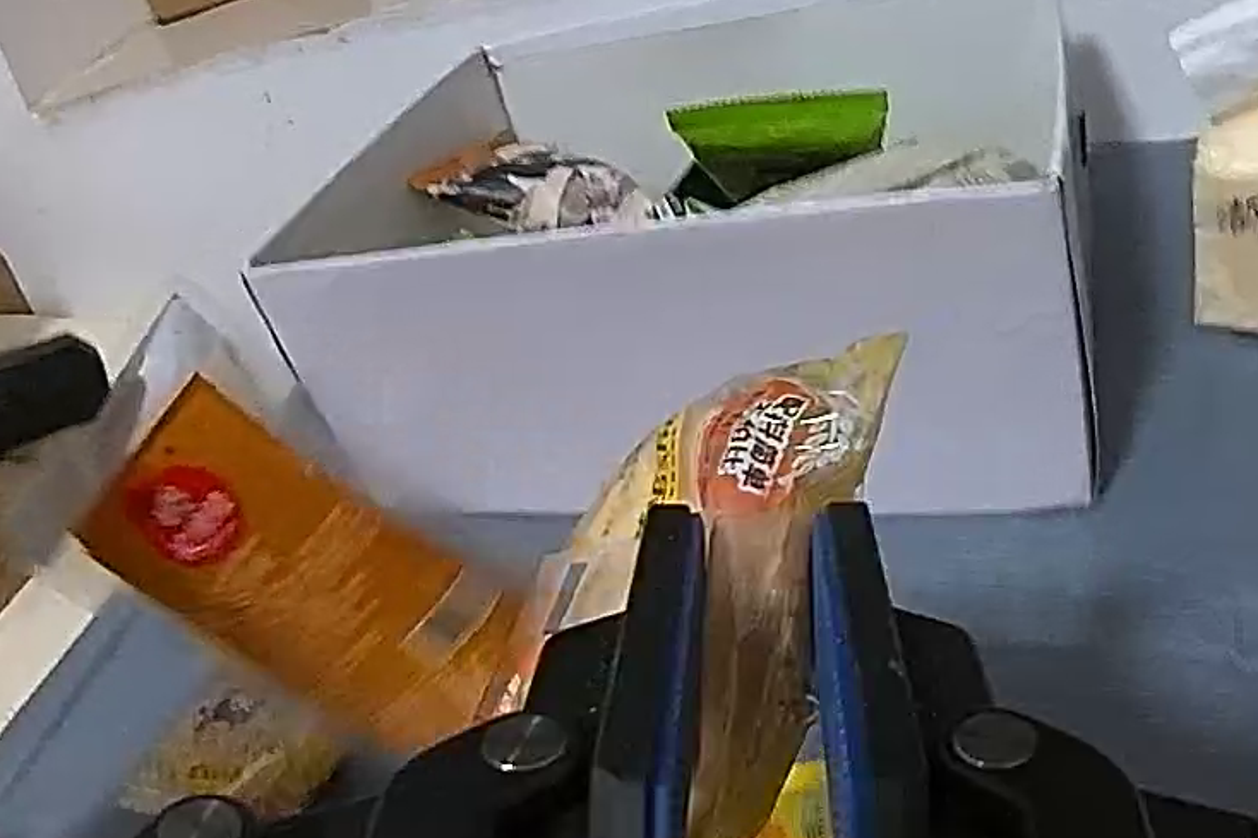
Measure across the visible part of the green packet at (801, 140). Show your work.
Real span ≈ 7.3 cm
Opposite edges: (693, 156), (885, 129)
Apparent span = √((885 − 693)² + (156 − 129)²) = 194 px
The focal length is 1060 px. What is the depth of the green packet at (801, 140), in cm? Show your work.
Depth = focal length × real span / apparent span = 1060 × 7.3 / 194 = 39.9 cm
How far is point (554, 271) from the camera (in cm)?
31.4
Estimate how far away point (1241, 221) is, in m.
0.333
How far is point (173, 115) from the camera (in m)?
0.754
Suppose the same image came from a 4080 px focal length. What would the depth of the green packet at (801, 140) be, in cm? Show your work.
Depth = focal length × real span / apparent span = 4080 × 7.3 / 194 = 153.5 cm
